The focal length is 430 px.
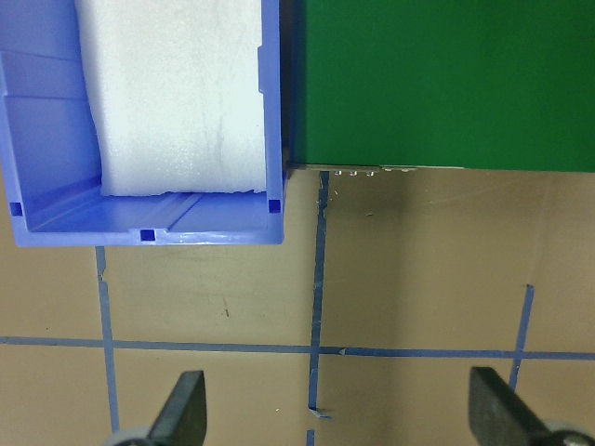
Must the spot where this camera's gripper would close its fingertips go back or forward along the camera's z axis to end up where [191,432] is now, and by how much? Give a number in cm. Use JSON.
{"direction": "back", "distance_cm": 3.1}

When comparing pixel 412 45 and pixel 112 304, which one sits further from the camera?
pixel 112 304

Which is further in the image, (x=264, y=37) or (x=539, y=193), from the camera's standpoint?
(x=539, y=193)

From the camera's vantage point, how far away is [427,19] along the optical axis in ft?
1.122

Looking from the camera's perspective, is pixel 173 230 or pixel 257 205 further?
pixel 257 205

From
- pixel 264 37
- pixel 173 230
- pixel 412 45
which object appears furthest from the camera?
pixel 412 45

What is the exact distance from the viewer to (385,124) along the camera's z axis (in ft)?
1.187

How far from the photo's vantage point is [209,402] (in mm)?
523

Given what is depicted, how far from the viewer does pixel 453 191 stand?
45.5cm

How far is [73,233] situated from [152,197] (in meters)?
0.105

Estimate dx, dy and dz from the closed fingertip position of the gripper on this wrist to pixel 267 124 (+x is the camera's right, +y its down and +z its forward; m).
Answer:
(-0.035, -0.128, 0.143)

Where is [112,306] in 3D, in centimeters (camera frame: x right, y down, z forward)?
(-21.3, 9.2, 48.8)

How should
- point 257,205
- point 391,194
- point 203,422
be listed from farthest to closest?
point 391,194 > point 257,205 > point 203,422

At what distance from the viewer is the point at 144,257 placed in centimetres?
47.3

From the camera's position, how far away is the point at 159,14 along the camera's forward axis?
1.227 feet

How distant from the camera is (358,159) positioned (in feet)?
1.208

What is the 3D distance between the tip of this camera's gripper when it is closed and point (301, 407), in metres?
0.401

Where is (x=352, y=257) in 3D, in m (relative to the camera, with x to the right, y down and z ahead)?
(0.058, 0.036, 0.474)

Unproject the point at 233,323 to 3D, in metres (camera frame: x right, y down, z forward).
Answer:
(-0.076, 0.114, 0.495)

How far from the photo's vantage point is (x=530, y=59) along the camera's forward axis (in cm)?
35.0

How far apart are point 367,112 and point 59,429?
1.726 feet

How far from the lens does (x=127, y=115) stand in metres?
0.395

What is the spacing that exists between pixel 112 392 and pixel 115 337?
7.5 cm

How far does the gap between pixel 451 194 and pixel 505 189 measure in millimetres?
57

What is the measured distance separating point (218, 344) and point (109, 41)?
0.333 meters

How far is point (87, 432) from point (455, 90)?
567 millimetres

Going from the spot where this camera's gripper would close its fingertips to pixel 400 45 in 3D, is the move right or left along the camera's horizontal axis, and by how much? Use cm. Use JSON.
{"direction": "right", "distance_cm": 6.8}
